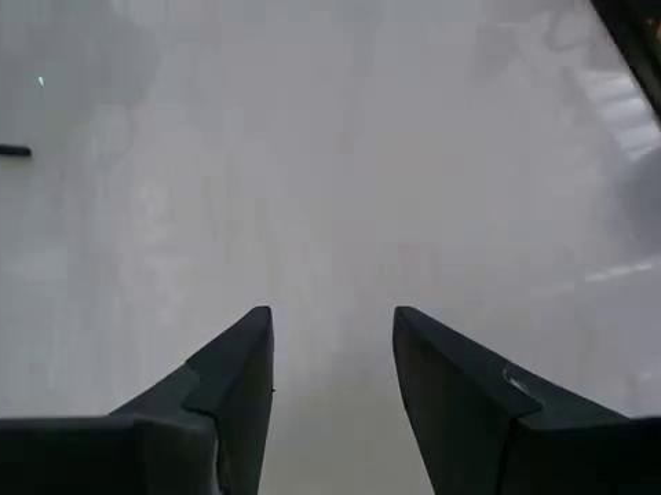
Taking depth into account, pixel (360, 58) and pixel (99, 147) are 14.0 cm apart.
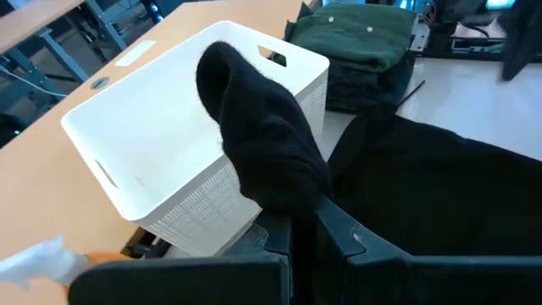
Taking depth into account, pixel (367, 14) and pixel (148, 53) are 74.1 cm apart.
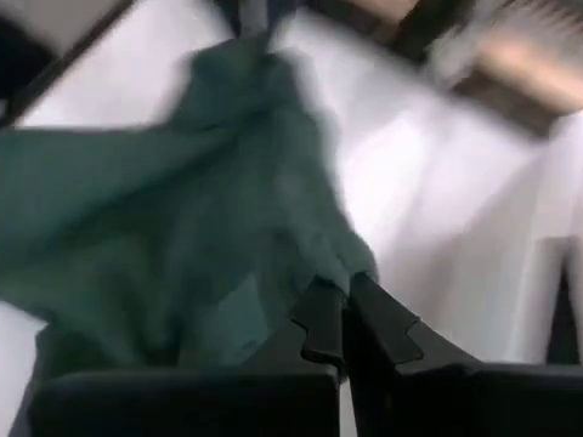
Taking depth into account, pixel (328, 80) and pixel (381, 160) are 14.3 cm apart.
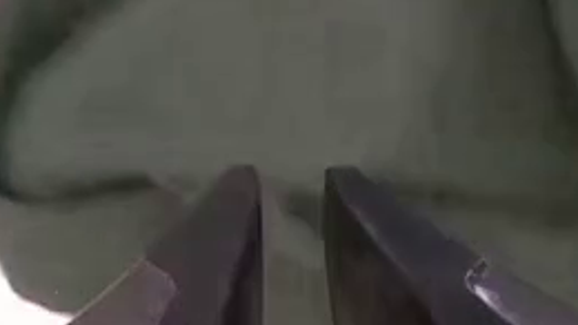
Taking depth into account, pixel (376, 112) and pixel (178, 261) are 13.3 cm apart.
